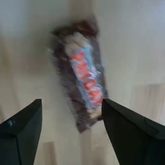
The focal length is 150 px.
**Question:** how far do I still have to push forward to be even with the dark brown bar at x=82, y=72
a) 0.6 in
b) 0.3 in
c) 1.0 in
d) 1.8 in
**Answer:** c) 1.0 in

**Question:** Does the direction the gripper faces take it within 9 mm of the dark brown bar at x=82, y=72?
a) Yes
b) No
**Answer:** b) No

